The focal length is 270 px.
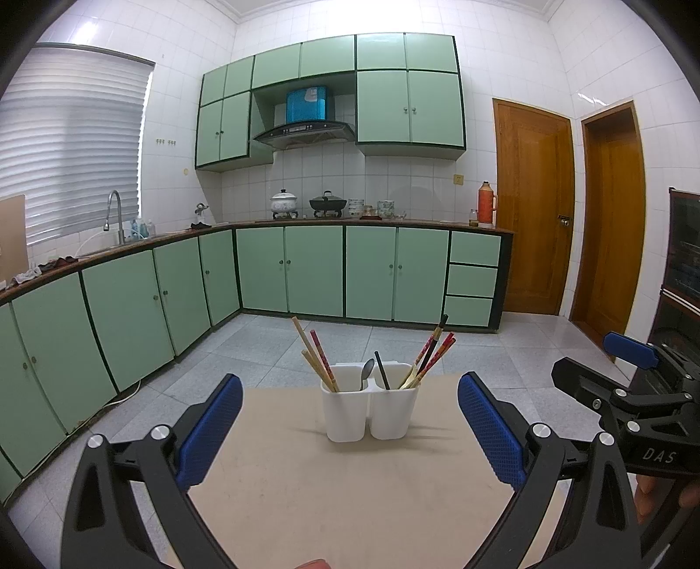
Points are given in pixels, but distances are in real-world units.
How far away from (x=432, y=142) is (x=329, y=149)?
980 millimetres

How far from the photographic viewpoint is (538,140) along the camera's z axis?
1.664 metres

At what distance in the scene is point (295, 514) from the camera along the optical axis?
274 mm

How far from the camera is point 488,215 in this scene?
5.678 feet

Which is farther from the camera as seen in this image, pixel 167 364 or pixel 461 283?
pixel 461 283

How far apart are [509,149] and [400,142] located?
108.4 cm

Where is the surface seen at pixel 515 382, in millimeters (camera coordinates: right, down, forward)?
(952, 488, 1270)

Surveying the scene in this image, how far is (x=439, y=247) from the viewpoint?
1724 millimetres

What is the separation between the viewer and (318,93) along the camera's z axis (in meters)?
1.722

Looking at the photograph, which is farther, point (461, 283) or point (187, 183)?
point (187, 183)

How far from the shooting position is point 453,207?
6.849 feet

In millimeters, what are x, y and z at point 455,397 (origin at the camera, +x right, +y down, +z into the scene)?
(225, 212, 514)

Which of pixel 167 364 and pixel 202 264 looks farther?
pixel 202 264

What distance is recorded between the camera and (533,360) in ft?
4.801

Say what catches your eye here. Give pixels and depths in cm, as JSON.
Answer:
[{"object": "spoon", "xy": [366, 372], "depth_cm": 40.7}, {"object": "white two-compartment holder", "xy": [370, 409], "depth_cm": 40.2}, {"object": "beige table", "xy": [350, 504], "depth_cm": 29.6}]

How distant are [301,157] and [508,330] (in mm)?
2349

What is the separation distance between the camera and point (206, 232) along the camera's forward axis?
5.546 ft

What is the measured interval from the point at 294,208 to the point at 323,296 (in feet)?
2.557
